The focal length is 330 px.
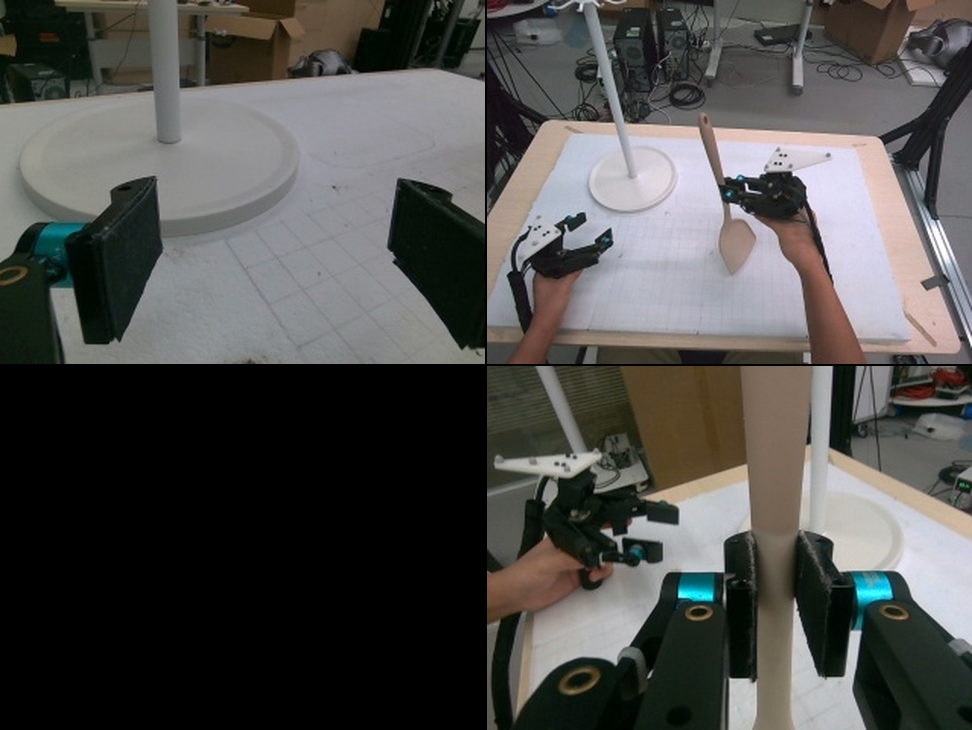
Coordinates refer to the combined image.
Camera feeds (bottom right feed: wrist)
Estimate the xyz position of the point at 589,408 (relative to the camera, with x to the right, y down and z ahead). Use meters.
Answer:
(-0.897, -0.900, 2.131)

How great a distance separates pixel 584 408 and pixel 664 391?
2.483 ft

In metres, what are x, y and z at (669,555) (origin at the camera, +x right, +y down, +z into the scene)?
(-0.081, 0.009, 0.452)

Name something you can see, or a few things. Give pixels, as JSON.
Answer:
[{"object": "handle", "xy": [774, 480]}]

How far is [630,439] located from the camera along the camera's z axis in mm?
2314

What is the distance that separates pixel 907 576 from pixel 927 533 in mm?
90

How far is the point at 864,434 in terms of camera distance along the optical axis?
7.692 feet

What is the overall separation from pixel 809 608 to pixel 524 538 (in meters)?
0.372

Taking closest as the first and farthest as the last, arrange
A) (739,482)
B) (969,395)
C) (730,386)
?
(739,482) < (730,386) < (969,395)

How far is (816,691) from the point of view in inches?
10.71

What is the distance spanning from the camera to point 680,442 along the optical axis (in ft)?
6.020

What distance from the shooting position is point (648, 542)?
32.5 cm

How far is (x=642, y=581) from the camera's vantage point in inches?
16.32

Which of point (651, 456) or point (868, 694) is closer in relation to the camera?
point (868, 694)

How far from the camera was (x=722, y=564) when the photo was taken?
1.377 ft

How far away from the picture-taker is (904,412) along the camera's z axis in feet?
8.598

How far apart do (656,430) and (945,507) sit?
5.140 ft

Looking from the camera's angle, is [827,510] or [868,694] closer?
[868,694]
